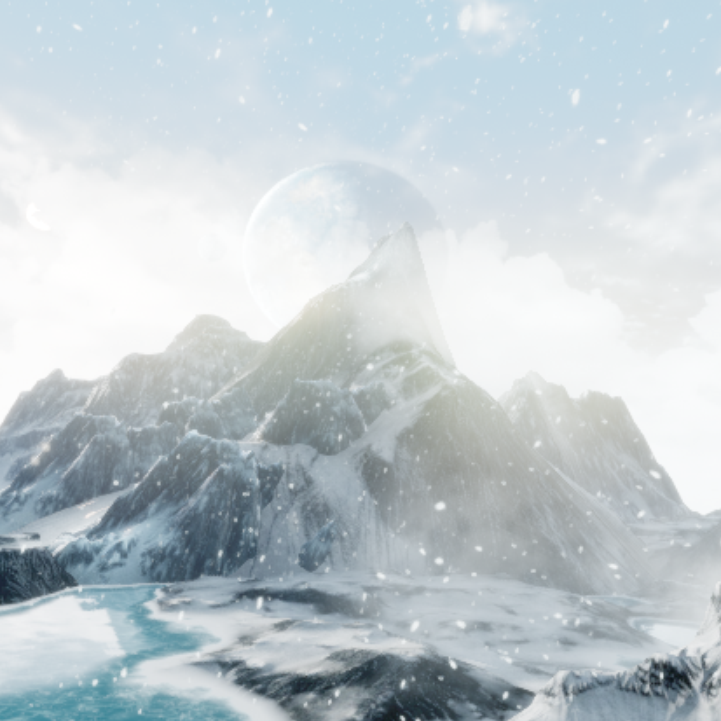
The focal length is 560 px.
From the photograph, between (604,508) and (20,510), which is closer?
(20,510)

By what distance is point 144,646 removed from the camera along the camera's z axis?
14.3 m

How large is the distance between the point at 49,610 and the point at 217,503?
8.42 meters

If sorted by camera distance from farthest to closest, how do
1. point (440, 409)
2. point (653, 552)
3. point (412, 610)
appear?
1. point (653, 552)
2. point (440, 409)
3. point (412, 610)

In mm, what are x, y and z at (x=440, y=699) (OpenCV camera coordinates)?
(1345, 5621, 9975)

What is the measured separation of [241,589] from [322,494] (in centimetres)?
933

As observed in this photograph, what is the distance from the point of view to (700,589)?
2554 centimetres

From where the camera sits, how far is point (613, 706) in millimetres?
8355

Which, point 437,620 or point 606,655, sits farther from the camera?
point 437,620

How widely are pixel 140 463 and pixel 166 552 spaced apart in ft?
55.0

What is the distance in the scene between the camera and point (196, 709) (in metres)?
10.4

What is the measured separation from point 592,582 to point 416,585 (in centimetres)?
996

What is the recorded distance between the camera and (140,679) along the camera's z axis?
11.5m

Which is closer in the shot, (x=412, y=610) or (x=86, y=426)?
(x=412, y=610)

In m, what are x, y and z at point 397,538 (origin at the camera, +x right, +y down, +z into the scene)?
(1.72, 8.26, 27.10)

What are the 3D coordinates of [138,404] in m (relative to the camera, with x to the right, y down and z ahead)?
(-31.56, 6.14, 81.04)

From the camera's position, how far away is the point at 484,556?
2733 centimetres

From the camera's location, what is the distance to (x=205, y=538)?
957 inches

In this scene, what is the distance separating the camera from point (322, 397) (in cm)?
3478

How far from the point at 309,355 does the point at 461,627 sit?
121ft

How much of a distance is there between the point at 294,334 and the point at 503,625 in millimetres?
39846

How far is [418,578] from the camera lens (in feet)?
79.5

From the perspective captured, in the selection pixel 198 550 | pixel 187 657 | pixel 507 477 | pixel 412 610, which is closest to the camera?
pixel 187 657
